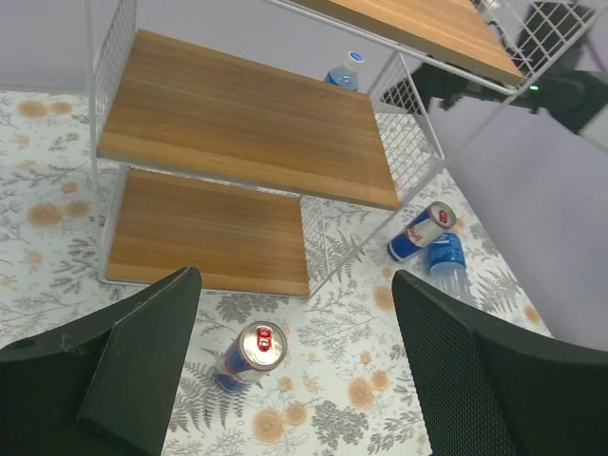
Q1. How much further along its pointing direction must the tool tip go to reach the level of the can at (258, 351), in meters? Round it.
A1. 0.07 m

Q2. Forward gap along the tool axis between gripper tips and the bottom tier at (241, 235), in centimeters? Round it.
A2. 29 cm

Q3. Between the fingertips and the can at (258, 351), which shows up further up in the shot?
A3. The fingertips

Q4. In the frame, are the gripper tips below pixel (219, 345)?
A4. No

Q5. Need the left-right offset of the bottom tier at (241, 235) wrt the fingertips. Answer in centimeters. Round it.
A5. Left 9 cm

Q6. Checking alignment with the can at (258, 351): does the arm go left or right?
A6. Left

